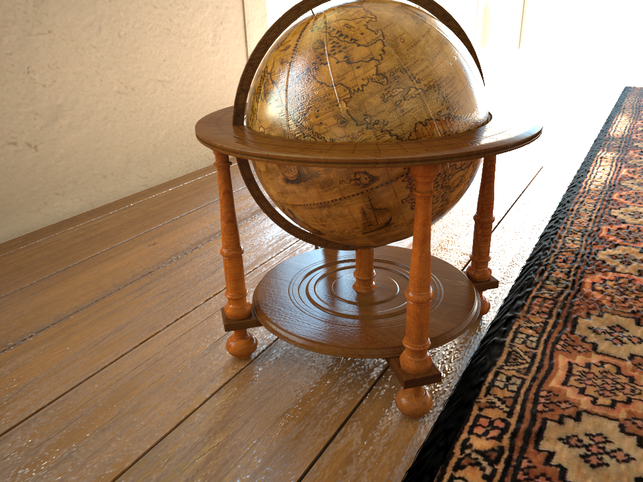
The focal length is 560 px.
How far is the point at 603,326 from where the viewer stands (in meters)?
2.48

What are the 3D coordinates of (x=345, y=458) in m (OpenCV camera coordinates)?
(0.08, 0.68, 1.84)

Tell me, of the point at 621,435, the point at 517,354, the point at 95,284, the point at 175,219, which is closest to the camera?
the point at 621,435

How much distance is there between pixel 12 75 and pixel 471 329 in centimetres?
316

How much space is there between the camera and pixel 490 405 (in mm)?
2017

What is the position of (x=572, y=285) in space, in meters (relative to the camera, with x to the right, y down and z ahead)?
(1.28, 0.17, 2.83)

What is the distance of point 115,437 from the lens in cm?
197

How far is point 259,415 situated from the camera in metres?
2.04

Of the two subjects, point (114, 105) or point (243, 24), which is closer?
point (114, 105)

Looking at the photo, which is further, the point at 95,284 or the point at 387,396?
the point at 95,284

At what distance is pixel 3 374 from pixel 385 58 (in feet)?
6.49

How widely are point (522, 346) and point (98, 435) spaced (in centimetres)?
170

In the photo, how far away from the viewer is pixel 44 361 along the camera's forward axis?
2.40m

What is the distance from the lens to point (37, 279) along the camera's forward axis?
3132 mm

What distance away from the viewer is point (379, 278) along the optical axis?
2.50m

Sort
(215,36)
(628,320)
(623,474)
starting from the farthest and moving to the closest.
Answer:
(215,36) > (628,320) > (623,474)

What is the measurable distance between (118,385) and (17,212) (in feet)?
6.74

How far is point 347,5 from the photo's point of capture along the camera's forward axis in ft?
6.08

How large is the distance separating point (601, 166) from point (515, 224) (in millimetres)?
1642

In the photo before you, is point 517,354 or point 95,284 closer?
point 517,354

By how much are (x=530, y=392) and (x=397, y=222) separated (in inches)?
32.7

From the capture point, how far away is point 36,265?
3.31m

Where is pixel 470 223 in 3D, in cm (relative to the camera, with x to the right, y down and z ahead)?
(99, -19, 373)
